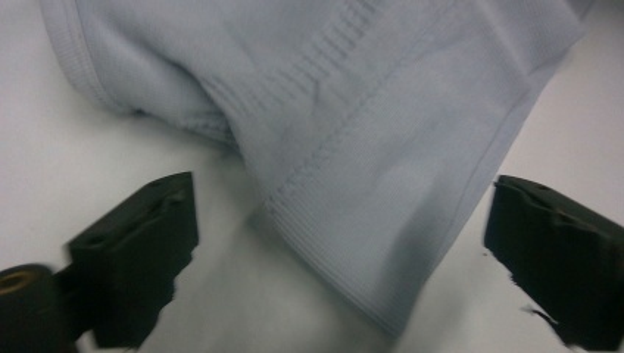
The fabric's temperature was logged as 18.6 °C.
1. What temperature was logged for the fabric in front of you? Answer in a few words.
18.6 °C
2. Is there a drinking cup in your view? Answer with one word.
No
3. what's the real distance the garment near (368,243) to pixel (314,15)
Looks like 3.4 inches.
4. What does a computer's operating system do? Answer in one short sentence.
It manages the computer's hardware and lets other programs run.
5. is the garment near (368,243) closer than 9.4 inches to the camera
Yes or no?
yes
6. I want to know how far pixel (398,166) is from the camera.
Close to 4.4 inches.
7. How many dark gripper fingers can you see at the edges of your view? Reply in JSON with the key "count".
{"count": 2}
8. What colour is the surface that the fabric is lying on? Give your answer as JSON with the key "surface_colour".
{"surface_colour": "white"}
